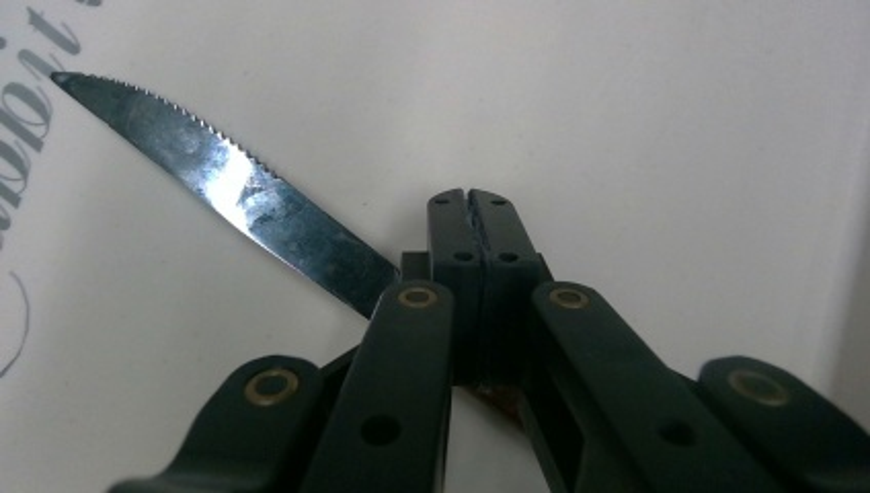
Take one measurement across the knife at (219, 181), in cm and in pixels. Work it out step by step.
Physical span ≈ 1.5 cm
Edge pixels: (205, 201), (243, 150)
Span in pixels = √((243 − 205)² + (201 − 150)²) = 64 px
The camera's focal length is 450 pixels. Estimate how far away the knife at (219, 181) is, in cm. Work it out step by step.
Depth = focal length × physical span / span in pixels = 450 × 1.5 / 64 = 10.5 cm
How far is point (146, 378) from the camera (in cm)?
10.1
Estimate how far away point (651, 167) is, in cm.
11.6
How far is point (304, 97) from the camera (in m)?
0.11
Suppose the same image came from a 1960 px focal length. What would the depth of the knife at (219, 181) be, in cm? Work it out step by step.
Depth = focal length × physical span / span in pixels = 1960 × 1.5 / 64 = 45.9 cm
